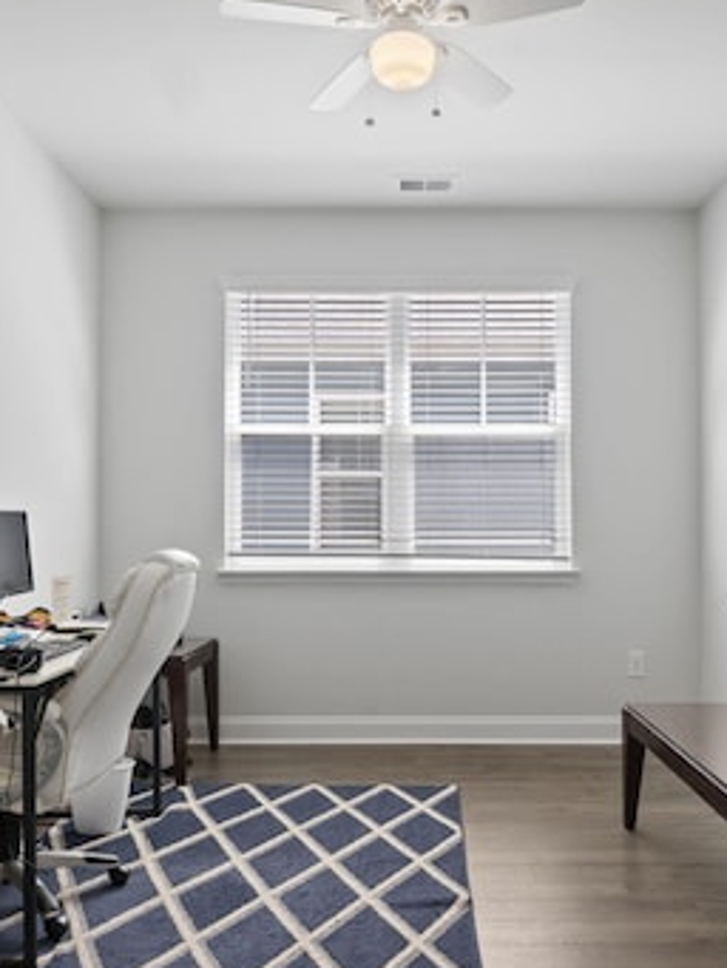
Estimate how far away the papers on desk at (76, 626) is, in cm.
334.5
